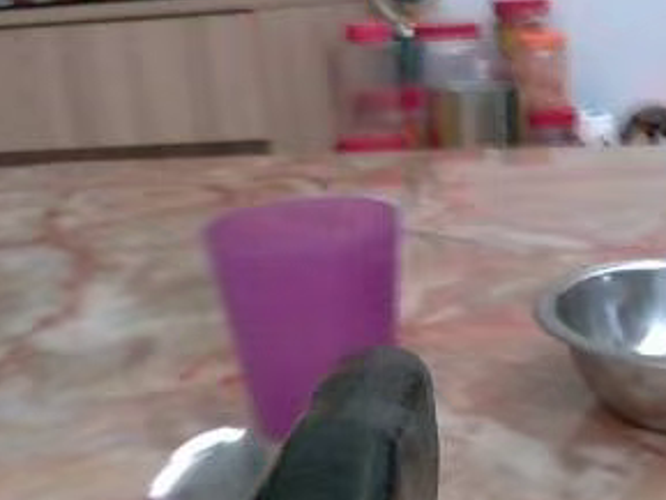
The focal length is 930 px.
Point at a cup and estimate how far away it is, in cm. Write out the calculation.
Position in the image: (261, 259)
Endpoints: (233, 332), (397, 284)
Size in the image = √((397 − 233)² + (332 − 284)²) = 171 px
Real size ≈ 6.3 cm
Depth = focal length × real size / size in the image = 930 × 6.3 / 171 = 34.3 cm
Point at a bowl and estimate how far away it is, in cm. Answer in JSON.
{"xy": [641, 323], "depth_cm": 40.5}
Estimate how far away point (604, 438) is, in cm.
35.3
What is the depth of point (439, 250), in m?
0.623
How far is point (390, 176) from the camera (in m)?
0.855
